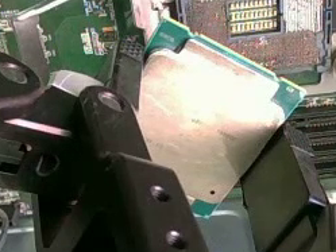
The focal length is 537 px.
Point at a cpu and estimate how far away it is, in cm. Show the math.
Position in the image: (203, 100)
Endpoints: (141, 84), (260, 151)
Apparent size = √((260 - 141)² + (151 - 84)²) = 137 px
Real size ≈ 4.0 cm
Depth = focal length × real size / apparent size = 537 × 4.0 / 137 = 15.7 cm
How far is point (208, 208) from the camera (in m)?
0.17
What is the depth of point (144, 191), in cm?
9.1
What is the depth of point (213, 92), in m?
0.15
